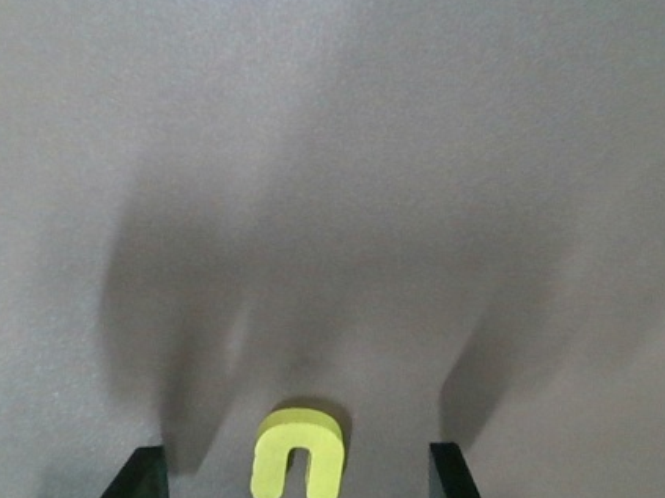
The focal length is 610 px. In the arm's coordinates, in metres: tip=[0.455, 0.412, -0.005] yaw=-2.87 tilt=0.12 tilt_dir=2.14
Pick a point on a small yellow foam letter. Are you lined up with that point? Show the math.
Small yellow foam letter: pixel (288, 429)
Going straight down, the gripper lands at: (298, 464)
Gap right in the image ≈ -0.002 m
Gap up in the image ≈ 0.016 m
Image right, in the arm's axes = (cos(yaw), sin(yaw)) = (cos(-2.87), sin(-2.87)) = (-0.963, -0.268)
Image up, in the arm's axes = (-sin(yaw), cos(yaw)) = (0.268, -0.963)
Move = gap right × image right + gap up × image up = -0.002 × (-0.963, -0.268) + 0.016 × (0.268, -0.963) = (0.006, -0.015) m
Goal = tip + move = (0.455, 0.412) + (0.006, -0.015) = (0.461, 0.397) m
Length of the move = √(0.006² + (-0.015)²) = 0.016 m
Lined up (within 0.02 m)? 0.016 < 0.02, so yes
